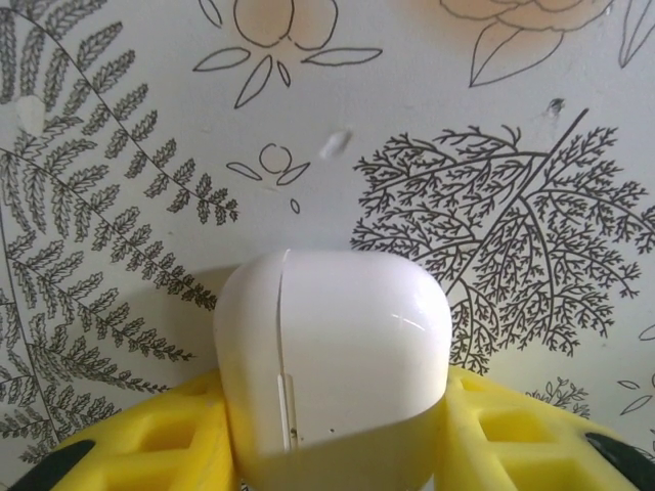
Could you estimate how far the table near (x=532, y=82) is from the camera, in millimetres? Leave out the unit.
68

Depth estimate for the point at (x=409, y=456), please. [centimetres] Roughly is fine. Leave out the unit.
7

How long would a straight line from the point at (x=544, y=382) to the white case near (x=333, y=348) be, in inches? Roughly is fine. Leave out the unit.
2

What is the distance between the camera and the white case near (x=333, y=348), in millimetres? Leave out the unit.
64

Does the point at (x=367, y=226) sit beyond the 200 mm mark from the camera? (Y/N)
N

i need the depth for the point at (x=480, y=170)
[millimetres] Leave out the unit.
75

